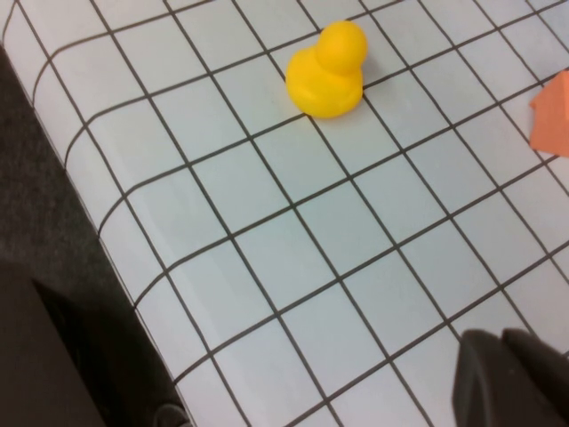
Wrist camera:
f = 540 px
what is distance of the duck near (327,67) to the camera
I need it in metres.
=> ~0.30 metres
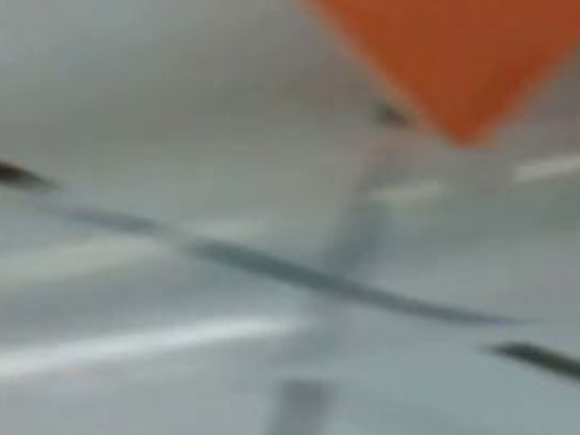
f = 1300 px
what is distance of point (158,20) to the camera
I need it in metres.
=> ~0.15 metres
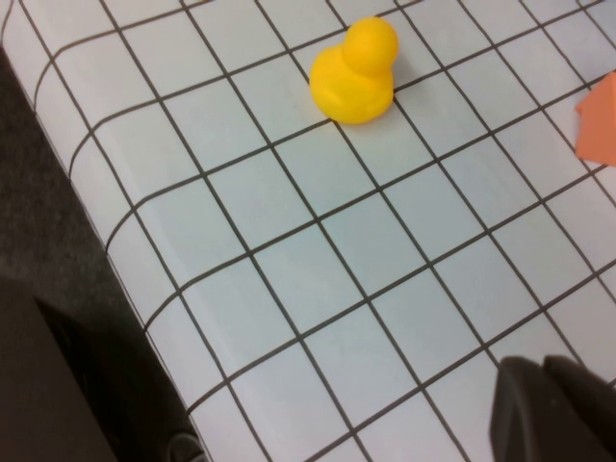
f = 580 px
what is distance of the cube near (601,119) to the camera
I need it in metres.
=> ~0.31 metres
